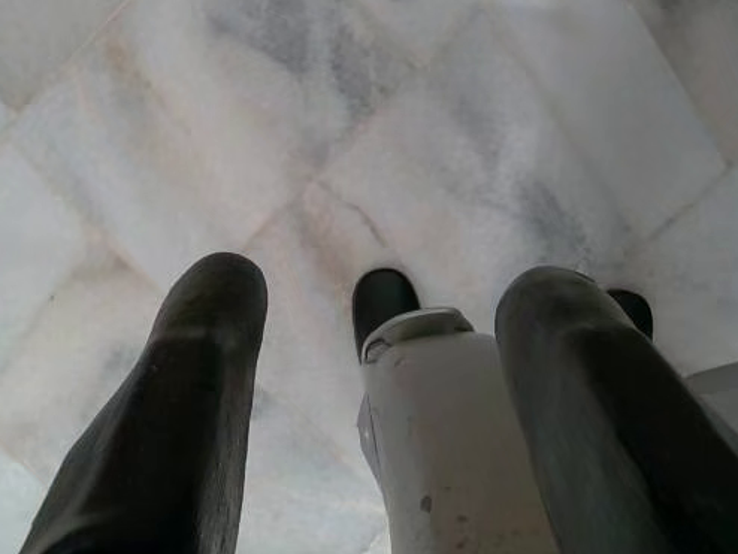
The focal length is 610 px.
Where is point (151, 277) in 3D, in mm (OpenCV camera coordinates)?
(-224, -1, 608)

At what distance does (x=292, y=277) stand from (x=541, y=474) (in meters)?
0.531

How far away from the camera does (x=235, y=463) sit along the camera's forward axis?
79mm

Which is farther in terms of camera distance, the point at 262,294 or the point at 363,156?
the point at 363,156

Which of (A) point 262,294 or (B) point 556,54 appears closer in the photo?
(A) point 262,294

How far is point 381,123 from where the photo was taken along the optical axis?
60.1 centimetres

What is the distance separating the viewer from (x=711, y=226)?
24.09 inches

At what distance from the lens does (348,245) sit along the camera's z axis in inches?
23.97

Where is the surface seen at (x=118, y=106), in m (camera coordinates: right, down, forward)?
(-0.255, -0.175, 0.596)

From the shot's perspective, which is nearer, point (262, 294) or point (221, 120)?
point (262, 294)

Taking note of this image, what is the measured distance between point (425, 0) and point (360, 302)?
1.003 feet

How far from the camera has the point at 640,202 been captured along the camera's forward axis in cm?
61.0

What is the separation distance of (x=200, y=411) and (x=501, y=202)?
573 millimetres

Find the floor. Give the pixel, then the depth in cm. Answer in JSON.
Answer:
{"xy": [82, 139], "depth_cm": 59.8}

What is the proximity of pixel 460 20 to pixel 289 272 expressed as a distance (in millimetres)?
304

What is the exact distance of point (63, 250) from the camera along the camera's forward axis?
1.987 feet

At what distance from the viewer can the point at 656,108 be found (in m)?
0.605

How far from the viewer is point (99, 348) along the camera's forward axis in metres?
0.613
